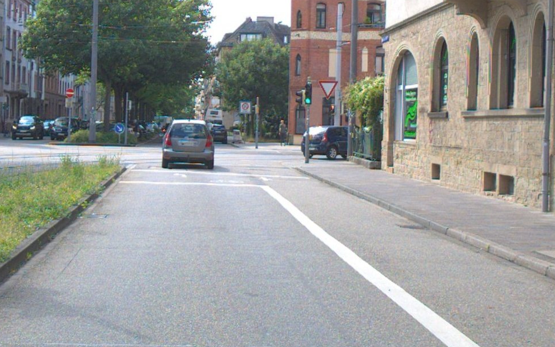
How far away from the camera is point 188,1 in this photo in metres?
74.6

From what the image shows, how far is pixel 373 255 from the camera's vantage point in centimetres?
1159

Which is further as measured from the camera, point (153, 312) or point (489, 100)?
point (489, 100)

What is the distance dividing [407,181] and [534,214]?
8829 millimetres

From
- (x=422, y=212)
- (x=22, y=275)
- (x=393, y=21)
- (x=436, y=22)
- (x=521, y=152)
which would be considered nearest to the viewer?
(x=22, y=275)

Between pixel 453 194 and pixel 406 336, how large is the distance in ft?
46.2

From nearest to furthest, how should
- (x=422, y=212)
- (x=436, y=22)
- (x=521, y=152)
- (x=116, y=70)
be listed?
(x=422, y=212), (x=521, y=152), (x=436, y=22), (x=116, y=70)

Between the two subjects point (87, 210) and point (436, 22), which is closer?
point (87, 210)

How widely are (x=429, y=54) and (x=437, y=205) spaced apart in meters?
8.79

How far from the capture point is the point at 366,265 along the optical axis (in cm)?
1063

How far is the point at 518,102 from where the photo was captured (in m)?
19.1

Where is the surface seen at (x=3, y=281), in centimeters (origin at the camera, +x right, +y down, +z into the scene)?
(-266, 100, 884)

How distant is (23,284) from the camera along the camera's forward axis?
28.6ft

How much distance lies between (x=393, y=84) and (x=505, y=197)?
455 inches

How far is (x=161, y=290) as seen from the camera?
8.55 m

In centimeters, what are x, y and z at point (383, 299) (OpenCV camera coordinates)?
(95, 108, 847)

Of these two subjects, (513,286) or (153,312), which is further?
(513,286)

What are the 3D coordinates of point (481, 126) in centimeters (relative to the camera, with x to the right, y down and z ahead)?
(463, -103, 2145)

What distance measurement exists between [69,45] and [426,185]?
4435cm

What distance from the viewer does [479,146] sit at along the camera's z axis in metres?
21.5

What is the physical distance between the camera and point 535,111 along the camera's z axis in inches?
709

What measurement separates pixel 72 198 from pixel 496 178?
9482 mm

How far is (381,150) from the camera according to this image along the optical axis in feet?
104
